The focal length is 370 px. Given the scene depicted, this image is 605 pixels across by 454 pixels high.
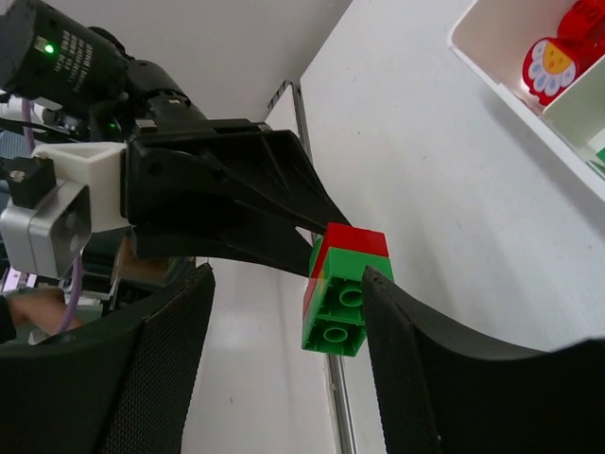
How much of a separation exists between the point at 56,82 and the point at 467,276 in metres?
0.355

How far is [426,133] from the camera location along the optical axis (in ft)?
1.464

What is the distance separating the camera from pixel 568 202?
0.954 ft

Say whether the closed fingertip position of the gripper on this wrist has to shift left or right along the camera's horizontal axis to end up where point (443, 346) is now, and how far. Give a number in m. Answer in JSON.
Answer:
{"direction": "right", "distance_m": 0.034}

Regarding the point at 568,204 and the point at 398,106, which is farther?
the point at 398,106

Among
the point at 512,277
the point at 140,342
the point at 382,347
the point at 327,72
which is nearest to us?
the point at 140,342

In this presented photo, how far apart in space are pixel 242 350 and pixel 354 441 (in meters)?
0.357

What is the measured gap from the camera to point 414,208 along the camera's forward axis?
17.00 inches

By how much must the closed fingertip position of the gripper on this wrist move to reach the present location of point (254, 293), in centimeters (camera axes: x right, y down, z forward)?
(-9.0, 10.6, 59.3)

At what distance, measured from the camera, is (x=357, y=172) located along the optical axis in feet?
1.799

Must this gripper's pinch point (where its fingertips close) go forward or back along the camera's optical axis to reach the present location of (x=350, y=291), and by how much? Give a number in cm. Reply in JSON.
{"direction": "forward", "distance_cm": 3.9}

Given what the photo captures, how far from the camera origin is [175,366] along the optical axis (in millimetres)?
106

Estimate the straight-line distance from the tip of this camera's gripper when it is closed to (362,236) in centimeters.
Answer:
5.9

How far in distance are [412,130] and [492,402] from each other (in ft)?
1.501

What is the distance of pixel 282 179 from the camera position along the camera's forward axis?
0.221 meters

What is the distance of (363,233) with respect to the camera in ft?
0.641

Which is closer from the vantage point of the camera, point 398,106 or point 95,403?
point 95,403

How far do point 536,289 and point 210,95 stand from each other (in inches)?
32.93

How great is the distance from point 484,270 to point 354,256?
21.1 cm

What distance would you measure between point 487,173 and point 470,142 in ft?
0.149

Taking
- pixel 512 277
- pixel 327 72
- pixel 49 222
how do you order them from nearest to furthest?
pixel 49 222 → pixel 512 277 → pixel 327 72

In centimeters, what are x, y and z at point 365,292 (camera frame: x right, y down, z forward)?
(2.4, 2.3, 14.2)

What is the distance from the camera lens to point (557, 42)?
0.285m

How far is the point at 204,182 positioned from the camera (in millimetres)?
201

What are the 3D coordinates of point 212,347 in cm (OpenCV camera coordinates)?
(-21.6, 27.4, 87.9)

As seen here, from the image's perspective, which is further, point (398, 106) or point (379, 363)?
point (398, 106)

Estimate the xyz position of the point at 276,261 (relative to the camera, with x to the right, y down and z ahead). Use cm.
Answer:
(-1.7, 1.8, 23.5)
